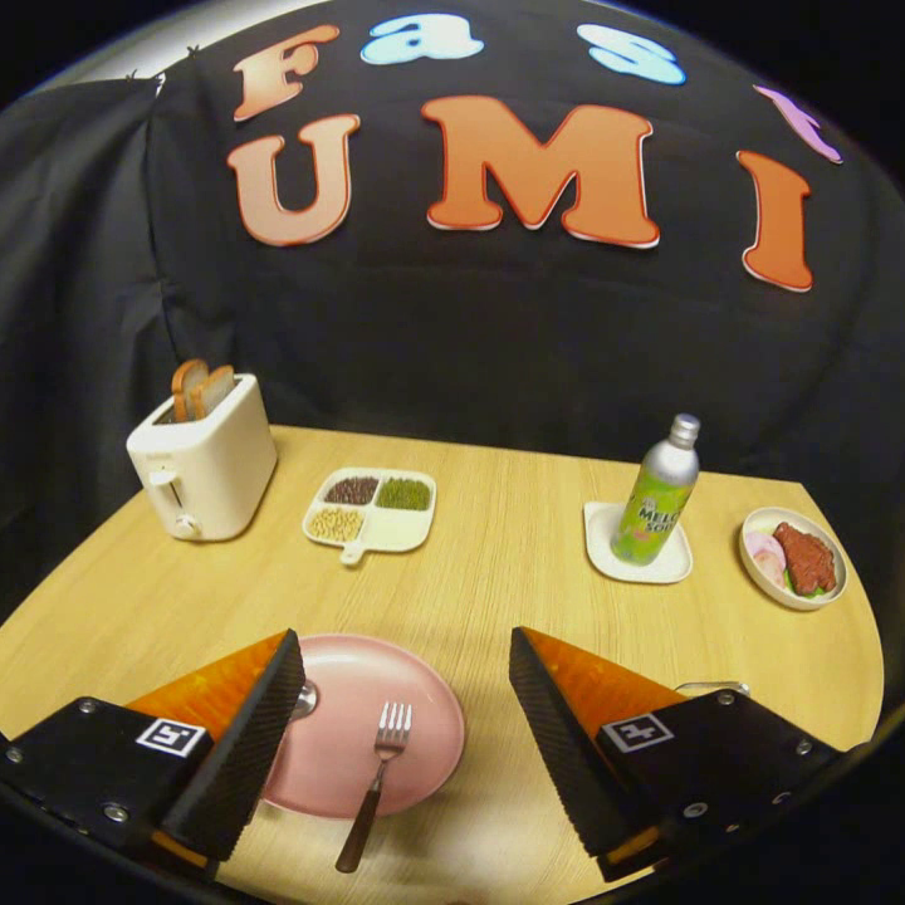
[request] the divided white tray how wide
(in m) A rough figure will do.
[reply] Approx. 0.17 m.
[request] Nearer to camera: the fork, or the green bottle?
[reply] The fork.
[request] Camera distance of the divided white tray (m)? A rough figure will do.
[reply] Approx. 0.49 m.
[request] what's the real distance the green bottle near (660,493) to the small white square dish near (666,567)
(in m) A rough figure will do.
[reply] Approx. 0.13 m.
[request] What depth would a depth sensor at the camera report for the white toaster (m)? A rough figure will do.
[reply] Approx. 0.42 m.
[request] How far off is the pink plate from whoever took this picture (m)? A rough figure will do.
[reply] Approx. 0.28 m.
